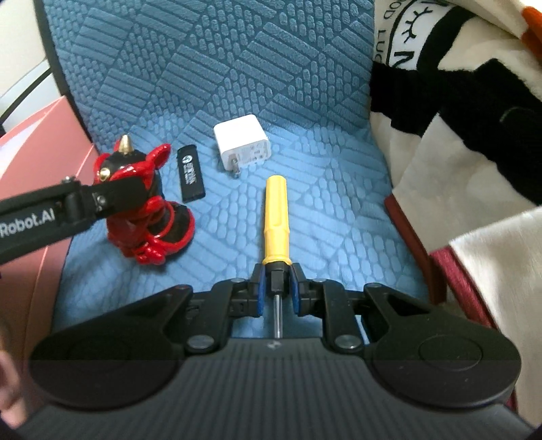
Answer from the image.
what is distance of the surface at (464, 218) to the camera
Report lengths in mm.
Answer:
129 millimeters
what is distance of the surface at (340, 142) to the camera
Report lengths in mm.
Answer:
287 millimeters
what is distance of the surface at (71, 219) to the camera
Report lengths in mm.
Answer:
75 millimeters
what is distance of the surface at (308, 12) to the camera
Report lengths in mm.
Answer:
197 millimeters
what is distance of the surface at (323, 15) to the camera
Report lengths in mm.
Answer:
198 millimeters
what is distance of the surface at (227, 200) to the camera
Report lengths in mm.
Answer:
241 millimeters
